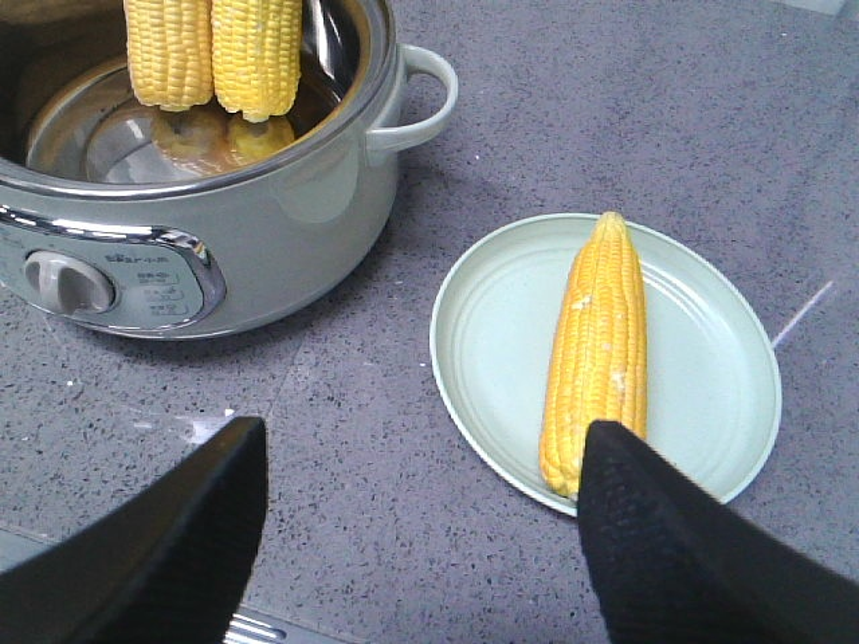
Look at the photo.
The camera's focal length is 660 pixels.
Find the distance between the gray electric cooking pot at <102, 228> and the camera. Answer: 285 mm
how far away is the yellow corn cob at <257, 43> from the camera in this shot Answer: 374 mm
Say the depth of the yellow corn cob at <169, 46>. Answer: 375 mm
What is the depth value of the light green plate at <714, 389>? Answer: 385 mm
